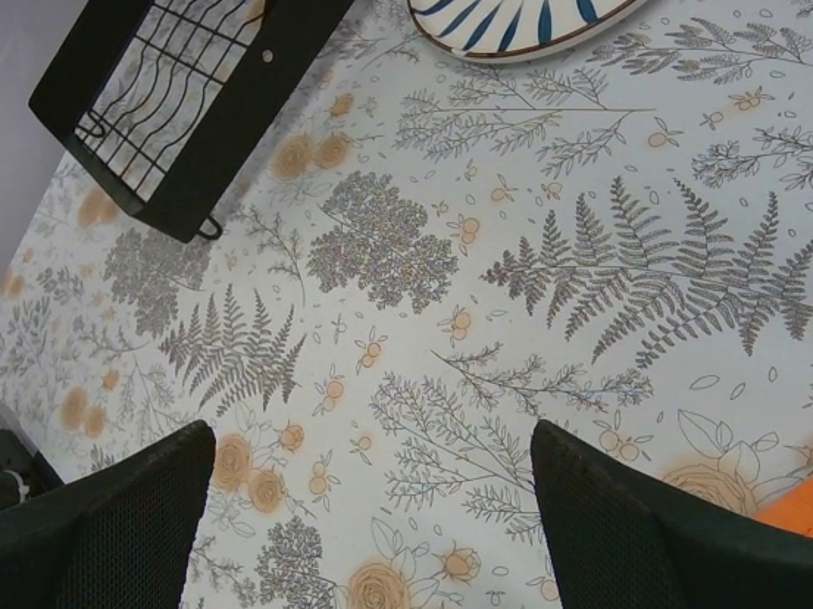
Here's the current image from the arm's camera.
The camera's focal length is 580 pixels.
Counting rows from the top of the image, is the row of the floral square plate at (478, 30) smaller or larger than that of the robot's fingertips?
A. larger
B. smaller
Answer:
B
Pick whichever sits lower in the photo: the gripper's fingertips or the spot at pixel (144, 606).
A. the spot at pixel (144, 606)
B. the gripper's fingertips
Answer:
A
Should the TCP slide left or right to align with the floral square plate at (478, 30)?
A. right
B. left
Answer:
A
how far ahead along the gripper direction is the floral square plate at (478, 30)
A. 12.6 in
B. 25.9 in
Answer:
A
